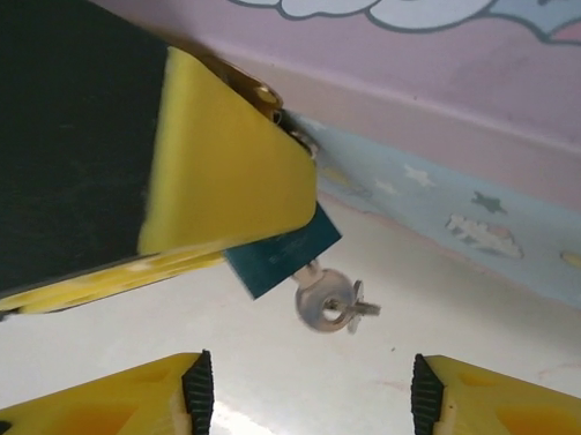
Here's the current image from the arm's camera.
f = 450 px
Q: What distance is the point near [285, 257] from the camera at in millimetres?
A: Close to 100 mm.
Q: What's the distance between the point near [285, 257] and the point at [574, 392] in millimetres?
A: Close to 119 mm.
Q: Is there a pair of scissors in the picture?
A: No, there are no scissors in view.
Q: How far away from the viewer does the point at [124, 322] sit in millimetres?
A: The camera is 216 mm from the point at [124, 322].
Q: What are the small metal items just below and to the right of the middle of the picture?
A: Keys
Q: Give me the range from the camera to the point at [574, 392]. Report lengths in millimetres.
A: Estimated at 148 mm.
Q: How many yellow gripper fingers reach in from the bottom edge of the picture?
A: There are two yellow gripper fingers.
